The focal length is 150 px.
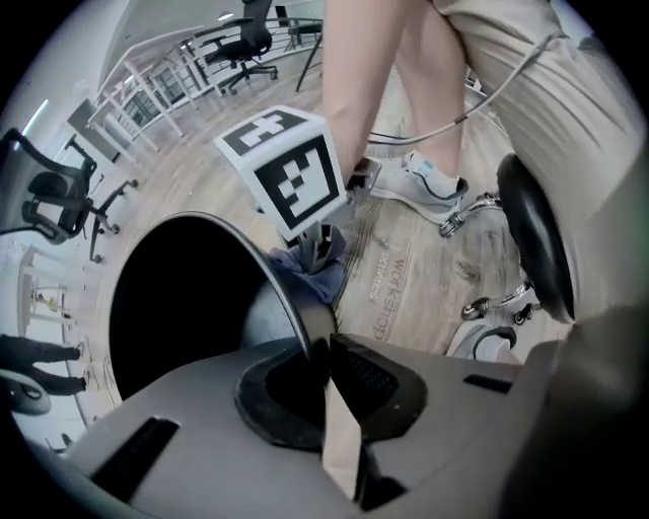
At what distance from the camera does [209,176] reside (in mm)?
467

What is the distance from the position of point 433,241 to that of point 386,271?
5.76 inches

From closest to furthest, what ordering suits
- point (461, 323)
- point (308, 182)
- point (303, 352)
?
point (303, 352) → point (308, 182) → point (461, 323)

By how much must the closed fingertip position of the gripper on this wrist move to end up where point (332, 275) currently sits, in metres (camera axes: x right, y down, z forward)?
(0.002, -0.028, 0.131)

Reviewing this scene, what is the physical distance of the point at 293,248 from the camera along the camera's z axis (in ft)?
0.719

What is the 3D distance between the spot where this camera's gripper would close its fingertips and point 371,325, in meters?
0.209

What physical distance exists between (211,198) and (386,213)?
0.550 m

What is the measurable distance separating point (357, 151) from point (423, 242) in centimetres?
28.4

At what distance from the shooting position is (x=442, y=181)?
24.5cm

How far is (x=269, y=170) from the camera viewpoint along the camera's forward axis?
0.258ft

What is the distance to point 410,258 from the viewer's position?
0.317m

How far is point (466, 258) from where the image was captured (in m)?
0.304

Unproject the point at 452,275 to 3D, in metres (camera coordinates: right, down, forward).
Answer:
(0.296, 0.038, 0.297)

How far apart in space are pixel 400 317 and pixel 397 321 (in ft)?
0.034

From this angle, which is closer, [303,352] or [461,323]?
[303,352]

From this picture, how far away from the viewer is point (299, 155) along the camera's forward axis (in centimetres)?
8.3

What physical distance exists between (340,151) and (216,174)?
1.929 feet

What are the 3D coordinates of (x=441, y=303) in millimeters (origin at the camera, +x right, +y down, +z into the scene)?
(253, 98, 282)

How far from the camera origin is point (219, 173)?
0.463 metres

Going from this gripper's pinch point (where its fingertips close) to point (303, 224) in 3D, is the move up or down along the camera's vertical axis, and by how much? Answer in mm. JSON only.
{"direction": "up", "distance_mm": 81}

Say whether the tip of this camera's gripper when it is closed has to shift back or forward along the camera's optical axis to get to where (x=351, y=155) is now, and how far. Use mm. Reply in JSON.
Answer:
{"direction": "forward", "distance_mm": 21}

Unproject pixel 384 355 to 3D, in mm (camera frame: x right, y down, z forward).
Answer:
(30, 50, 68)

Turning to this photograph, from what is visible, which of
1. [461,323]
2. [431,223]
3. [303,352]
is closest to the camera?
[303,352]

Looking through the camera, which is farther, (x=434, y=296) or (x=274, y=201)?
(x=434, y=296)

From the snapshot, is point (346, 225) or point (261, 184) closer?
point (261, 184)

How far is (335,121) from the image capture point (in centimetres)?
11.3

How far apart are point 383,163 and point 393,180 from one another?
0.053m
